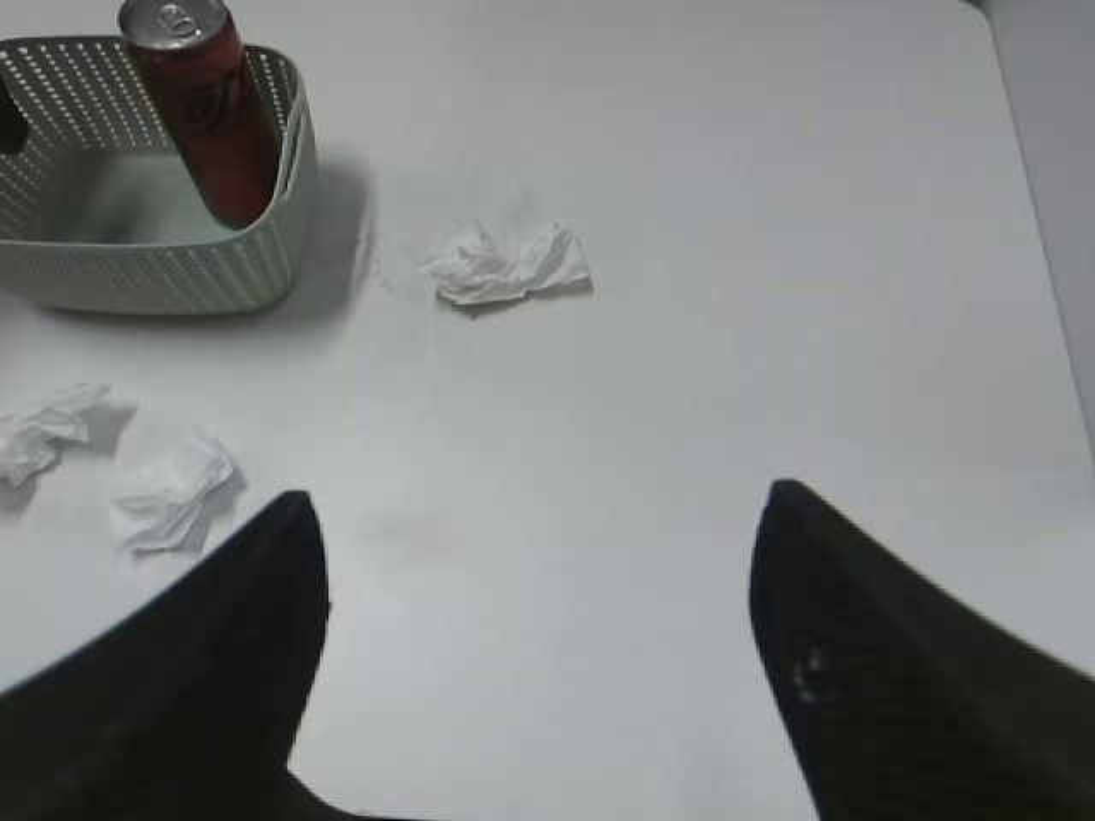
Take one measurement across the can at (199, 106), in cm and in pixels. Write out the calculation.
Physical span ≈ 5.3 cm
Endpoints: (165, 123), (253, 80)
Span in pixels = sqrt((253 - 165)^2 + (123 - 80)^2) = 98 px
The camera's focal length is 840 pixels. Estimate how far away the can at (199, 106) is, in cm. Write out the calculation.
Distance = focal length * physical span / span in pixels = 840 * 5.3 / 98 = 45.4 cm
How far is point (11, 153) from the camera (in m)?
0.495
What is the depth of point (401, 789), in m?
0.412
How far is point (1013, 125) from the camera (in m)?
0.593
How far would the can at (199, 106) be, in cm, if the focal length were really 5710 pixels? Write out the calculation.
Distance = focal length * physical span / span in pixels = 5710 * 5.3 / 98 = 308.8 cm
